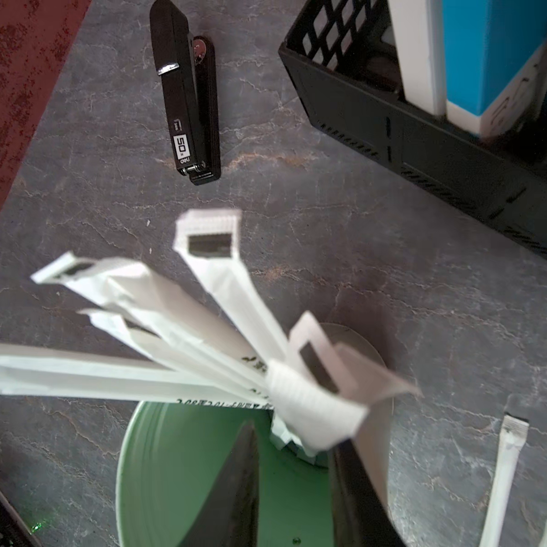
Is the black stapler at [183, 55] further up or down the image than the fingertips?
Up.
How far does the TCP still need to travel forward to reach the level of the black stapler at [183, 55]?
26.9 cm.
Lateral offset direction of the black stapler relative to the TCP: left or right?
Left.
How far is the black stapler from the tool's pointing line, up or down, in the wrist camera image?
12.5 cm up.
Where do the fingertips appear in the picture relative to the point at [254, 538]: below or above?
Above.
